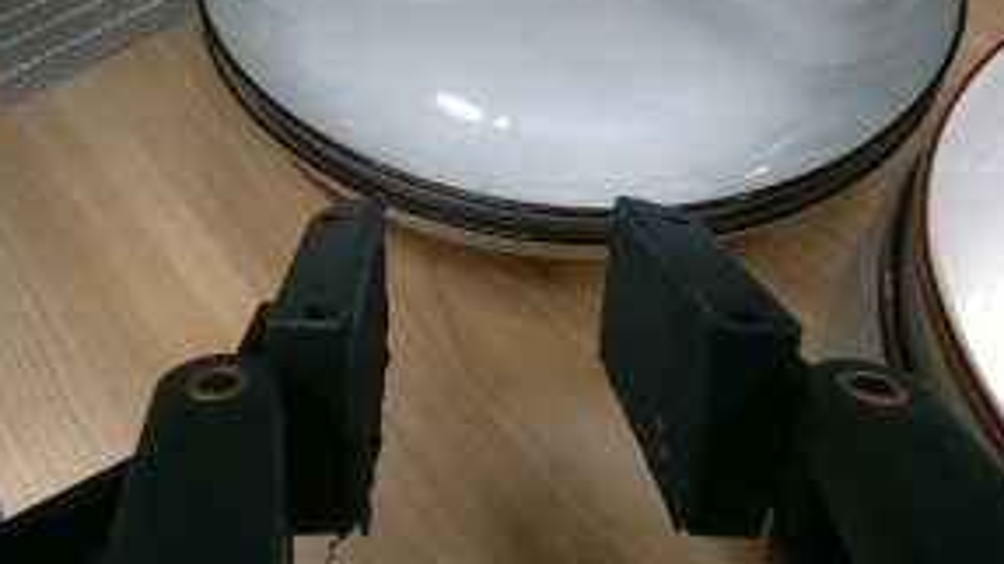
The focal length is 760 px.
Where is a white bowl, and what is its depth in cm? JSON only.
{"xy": [561, 8], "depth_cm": 20.9}
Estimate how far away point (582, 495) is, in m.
0.144
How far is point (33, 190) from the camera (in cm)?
19.1
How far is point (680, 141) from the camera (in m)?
0.175
